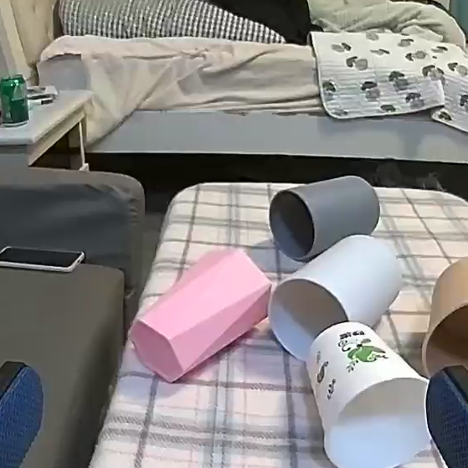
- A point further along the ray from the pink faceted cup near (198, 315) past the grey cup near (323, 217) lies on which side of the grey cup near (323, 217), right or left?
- right
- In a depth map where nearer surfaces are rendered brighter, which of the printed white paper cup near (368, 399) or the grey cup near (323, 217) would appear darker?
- the grey cup
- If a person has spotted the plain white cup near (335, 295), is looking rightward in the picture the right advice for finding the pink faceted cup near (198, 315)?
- no
